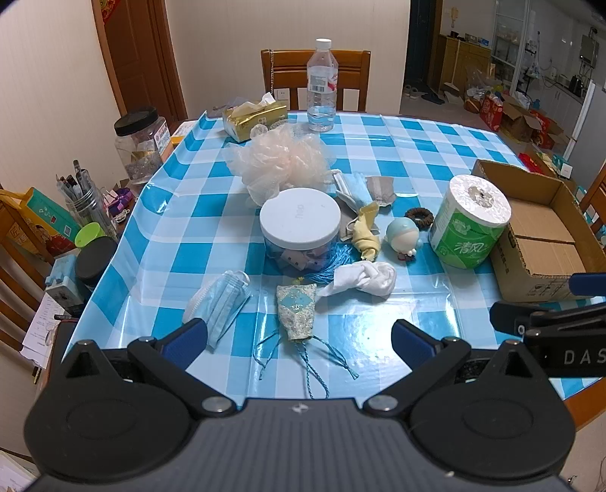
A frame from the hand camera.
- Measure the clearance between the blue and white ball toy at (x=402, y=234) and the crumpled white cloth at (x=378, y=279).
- about 4.0cm
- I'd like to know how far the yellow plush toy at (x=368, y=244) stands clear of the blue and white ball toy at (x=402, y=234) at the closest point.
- about 1.0cm
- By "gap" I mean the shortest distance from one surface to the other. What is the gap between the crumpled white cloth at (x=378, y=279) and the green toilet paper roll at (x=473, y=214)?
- about 8.7cm
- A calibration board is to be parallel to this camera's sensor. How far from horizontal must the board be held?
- about 40 deg
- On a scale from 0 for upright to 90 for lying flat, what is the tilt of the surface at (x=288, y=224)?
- about 90 deg
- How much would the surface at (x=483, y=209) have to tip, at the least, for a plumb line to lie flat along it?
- about 89 deg
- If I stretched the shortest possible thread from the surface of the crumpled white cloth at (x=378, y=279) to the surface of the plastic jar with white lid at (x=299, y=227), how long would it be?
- about 2.1cm
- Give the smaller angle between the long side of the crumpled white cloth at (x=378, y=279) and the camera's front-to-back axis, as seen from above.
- about 86 deg
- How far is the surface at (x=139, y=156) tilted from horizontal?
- about 85 deg
